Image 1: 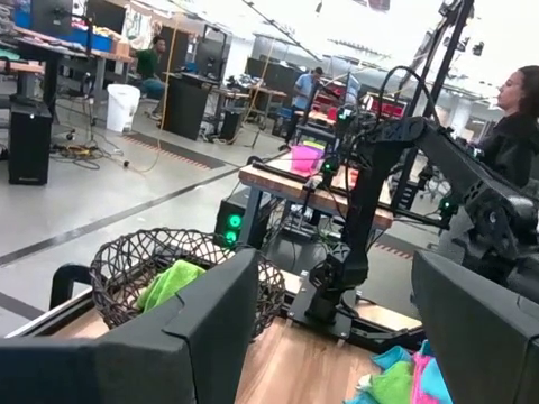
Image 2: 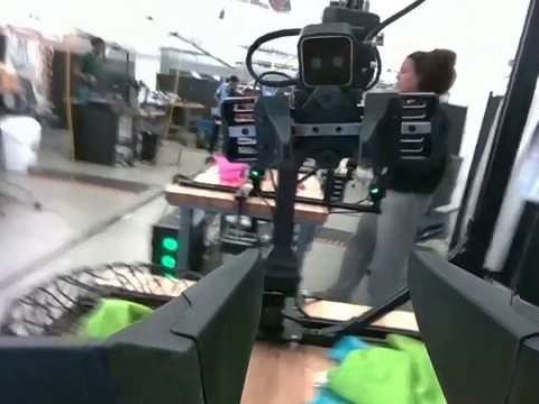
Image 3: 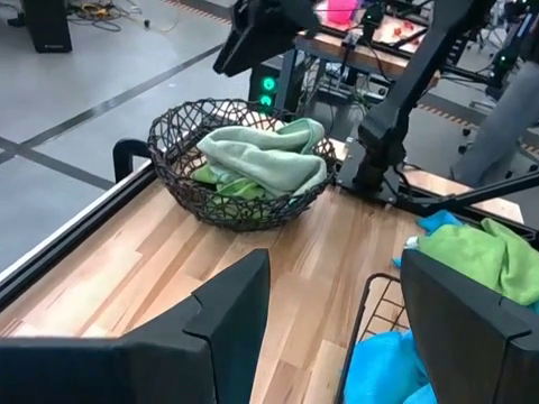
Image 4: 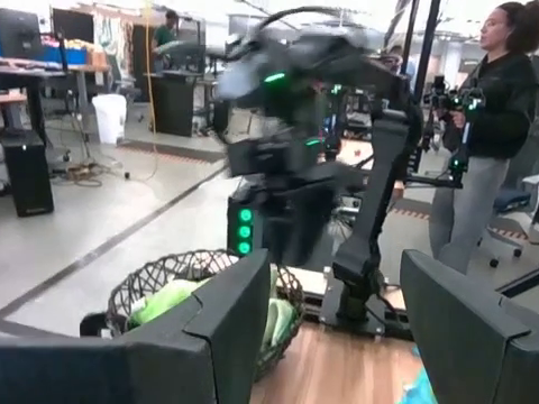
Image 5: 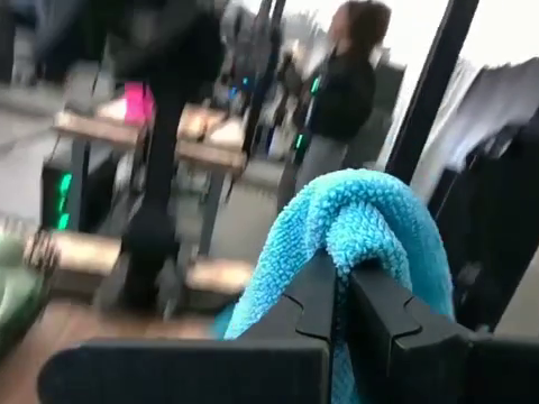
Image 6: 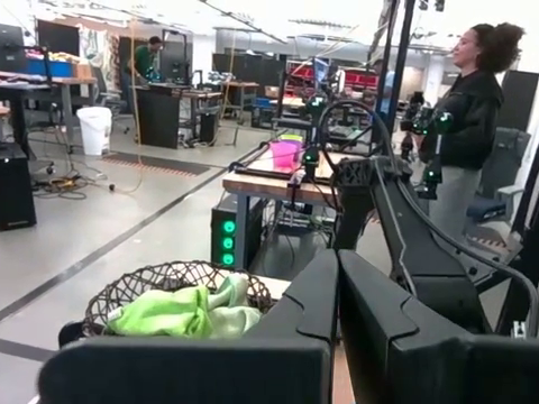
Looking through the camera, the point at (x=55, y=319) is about 2.08 m away.
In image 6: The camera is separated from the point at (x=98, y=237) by 3.05 m.
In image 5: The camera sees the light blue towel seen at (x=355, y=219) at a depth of 0.10 m.
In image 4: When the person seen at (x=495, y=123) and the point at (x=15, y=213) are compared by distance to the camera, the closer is the person seen at (x=495, y=123).
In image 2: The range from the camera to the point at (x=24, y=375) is 0.04 m.
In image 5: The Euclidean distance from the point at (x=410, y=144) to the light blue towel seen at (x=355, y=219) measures 0.48 m.
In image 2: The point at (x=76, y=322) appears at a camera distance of 0.67 m.
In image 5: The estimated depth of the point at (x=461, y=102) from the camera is 3.32 m.
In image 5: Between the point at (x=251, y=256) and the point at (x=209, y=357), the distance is 2.60 m.
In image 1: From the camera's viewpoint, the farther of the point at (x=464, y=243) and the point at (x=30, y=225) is the point at (x=30, y=225).
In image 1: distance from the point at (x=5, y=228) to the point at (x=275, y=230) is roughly 1.73 m
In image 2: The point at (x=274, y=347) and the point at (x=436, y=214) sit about 2.73 m from each other.
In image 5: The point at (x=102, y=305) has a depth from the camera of 0.61 m.
